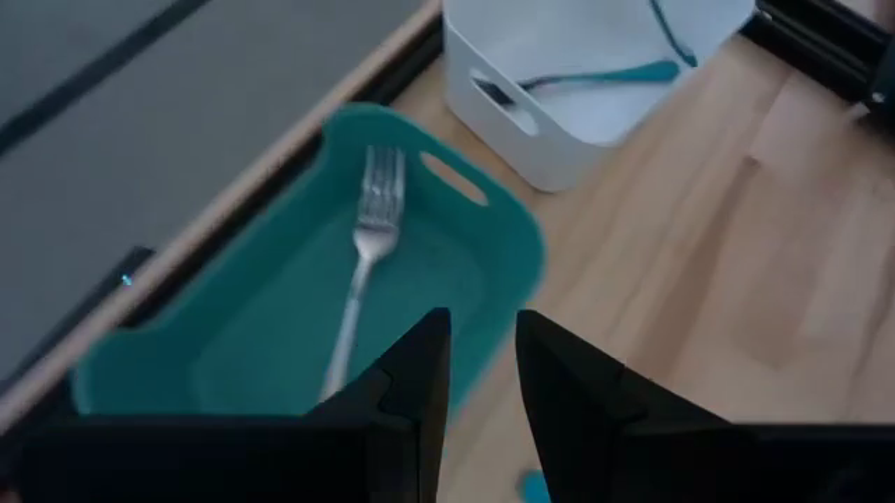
### Could you tell me how far to the left or right the teal bin at 280,336 is from the fingers? Measure in cm.
Left 11.4 cm

### How much do I need to move up or down, in my own frame, to center the gripper on the teal bin at 280,336? Measure in cm.
Down 8.4 cm

### Given the gripper's current pointing direction, how far ahead of the fingertips is the teal bin at 280,336? Measure in cm.
Approx. 14.4 cm

